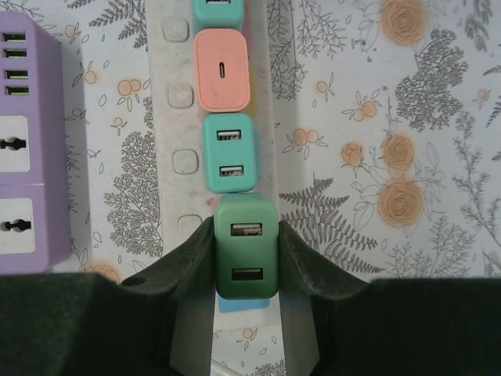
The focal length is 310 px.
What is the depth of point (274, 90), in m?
0.234
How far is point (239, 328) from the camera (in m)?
0.205
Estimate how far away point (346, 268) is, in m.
0.246
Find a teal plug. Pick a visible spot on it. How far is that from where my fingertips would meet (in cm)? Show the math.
Where the fingertips would meet: at (248, 226), depth ≈ 14.9 cm
Teal plug: at (211, 13), depth ≈ 15.1 cm
Forward = object depth - fingertip depth = 15.1 - 14.9 = 0.2 cm
Right of the fingertips ≈ -1.8 cm
Down from the fingertips ≈ -10.4 cm
Straight-line distance = √(forward² + right² + down²) = √(0.2² + (-1.8)² + (-10.4)²) = 10.6 cm
